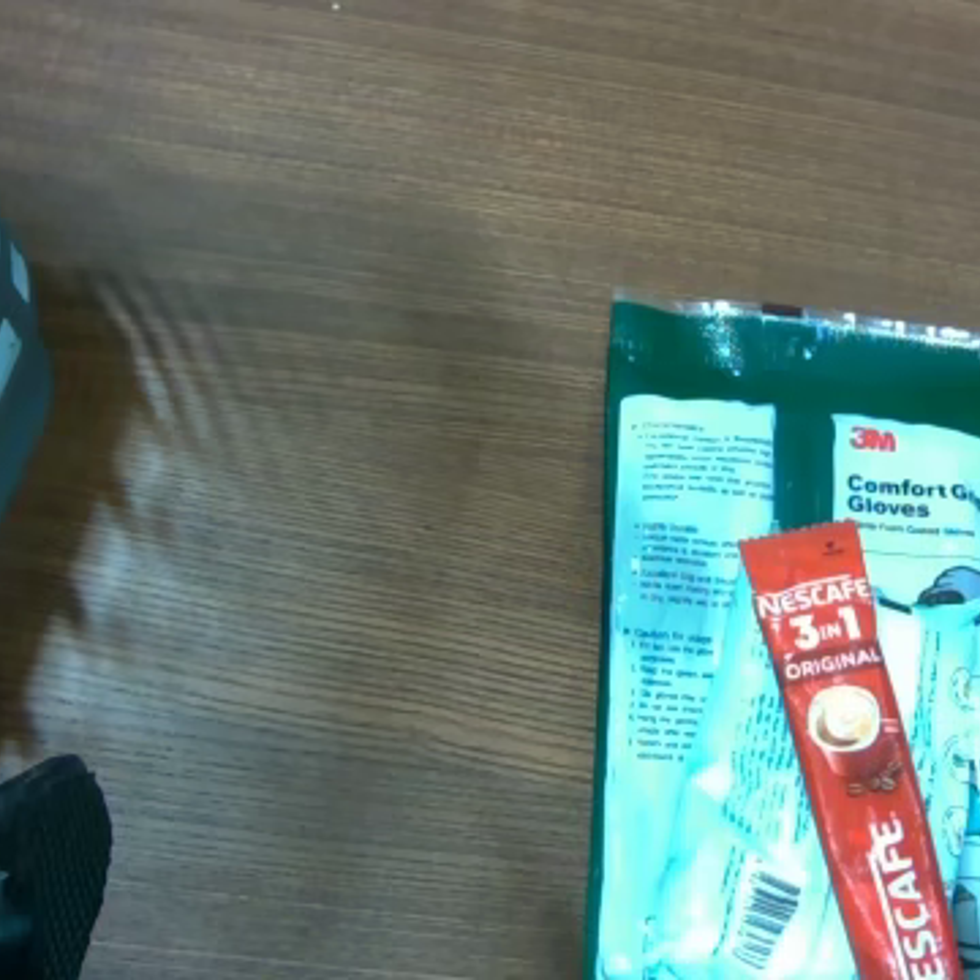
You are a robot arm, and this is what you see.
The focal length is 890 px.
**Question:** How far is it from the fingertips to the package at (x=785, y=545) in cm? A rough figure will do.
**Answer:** 16

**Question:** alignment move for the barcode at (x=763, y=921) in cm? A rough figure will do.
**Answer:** right: 5 / down: 12

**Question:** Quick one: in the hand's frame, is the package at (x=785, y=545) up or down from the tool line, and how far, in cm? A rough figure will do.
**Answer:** down: 5

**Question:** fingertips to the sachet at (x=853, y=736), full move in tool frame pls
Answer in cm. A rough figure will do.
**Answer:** right: 7 / down: 8 / forward: 10

